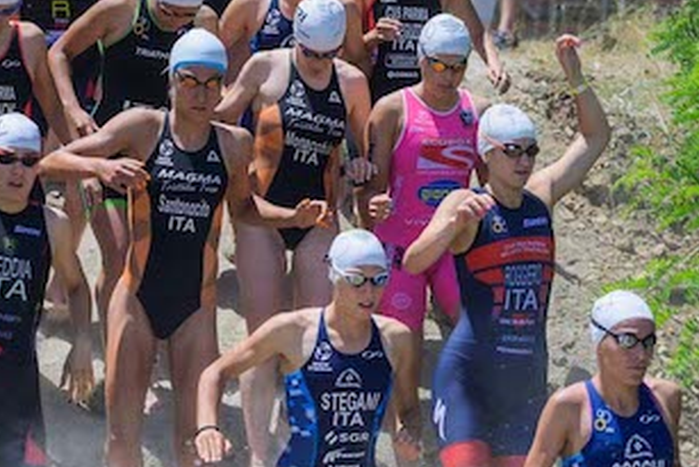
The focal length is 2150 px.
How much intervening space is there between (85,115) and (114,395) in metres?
1.48

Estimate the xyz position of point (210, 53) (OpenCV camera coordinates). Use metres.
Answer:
(-0.64, -0.83, 9.87)

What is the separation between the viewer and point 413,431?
406 inches

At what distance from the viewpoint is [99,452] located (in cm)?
1072

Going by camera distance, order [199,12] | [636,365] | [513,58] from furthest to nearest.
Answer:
1. [513,58]
2. [199,12]
3. [636,365]

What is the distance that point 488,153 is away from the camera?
10.1 m

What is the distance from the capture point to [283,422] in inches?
425

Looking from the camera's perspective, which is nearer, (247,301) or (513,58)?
(247,301)

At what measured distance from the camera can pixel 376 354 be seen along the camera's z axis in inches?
373

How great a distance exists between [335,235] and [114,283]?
1162mm

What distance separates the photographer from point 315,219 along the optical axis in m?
9.90

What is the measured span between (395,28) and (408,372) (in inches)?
85.2

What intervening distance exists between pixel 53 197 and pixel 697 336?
3840mm

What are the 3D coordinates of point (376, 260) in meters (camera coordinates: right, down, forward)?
(0.12, 0.12, 9.33)

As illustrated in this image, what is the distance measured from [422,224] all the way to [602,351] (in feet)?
5.57

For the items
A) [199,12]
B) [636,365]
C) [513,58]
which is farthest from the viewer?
[513,58]

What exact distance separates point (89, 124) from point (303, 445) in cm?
212

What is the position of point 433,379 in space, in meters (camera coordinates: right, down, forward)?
(0.41, 0.71, 10.51)

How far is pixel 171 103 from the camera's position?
10002 millimetres

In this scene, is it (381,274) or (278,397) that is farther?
(278,397)

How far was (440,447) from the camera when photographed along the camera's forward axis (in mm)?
10671

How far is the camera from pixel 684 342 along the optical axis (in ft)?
36.7

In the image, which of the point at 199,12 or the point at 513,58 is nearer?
the point at 199,12
